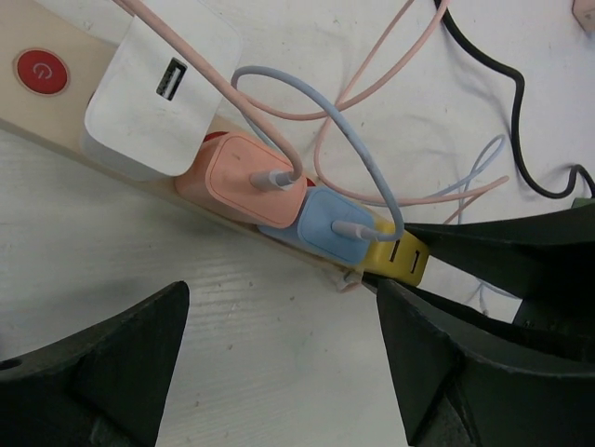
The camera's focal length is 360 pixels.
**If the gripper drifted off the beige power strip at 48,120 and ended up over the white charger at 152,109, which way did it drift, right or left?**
Right.

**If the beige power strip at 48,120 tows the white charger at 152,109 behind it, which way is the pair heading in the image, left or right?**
Left.

